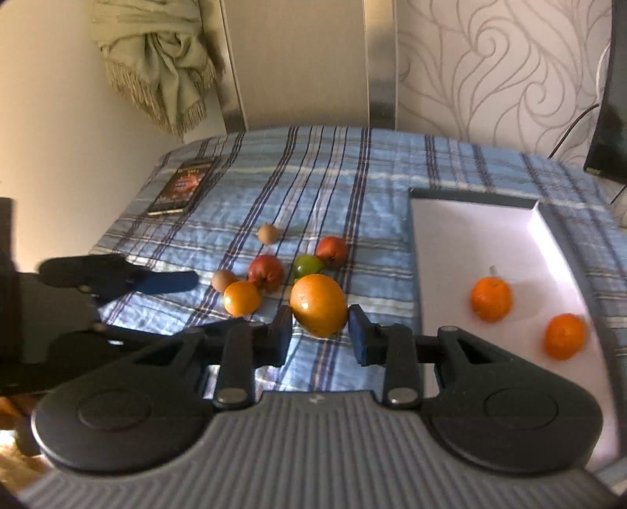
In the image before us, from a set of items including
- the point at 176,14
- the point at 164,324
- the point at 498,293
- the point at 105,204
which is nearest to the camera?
the point at 498,293

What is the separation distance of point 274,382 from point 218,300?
0.110m

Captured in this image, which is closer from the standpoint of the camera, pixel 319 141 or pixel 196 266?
pixel 196 266

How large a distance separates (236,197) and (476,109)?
530 millimetres

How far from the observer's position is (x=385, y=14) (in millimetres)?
394

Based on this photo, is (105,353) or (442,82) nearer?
(105,353)

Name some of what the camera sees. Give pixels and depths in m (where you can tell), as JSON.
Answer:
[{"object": "curtain", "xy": [156, 59], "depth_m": 0.433}, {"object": "grey box", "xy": [420, 251]}]

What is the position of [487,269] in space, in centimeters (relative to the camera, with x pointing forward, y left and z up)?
(26.4, -17.5, -3.0)

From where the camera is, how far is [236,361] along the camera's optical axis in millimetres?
70

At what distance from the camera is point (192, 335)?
8.1 centimetres

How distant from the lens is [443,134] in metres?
0.590

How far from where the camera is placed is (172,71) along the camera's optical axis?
0.467 meters

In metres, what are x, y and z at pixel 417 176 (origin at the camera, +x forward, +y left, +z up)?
(0.408, -0.147, 0.095)

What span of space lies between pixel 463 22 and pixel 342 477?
26.03 inches

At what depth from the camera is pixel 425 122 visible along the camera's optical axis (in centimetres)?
58.5

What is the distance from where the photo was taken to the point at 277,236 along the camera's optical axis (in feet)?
1.067

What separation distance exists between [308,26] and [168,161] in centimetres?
40.6

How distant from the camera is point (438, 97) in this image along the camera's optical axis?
53.5 centimetres
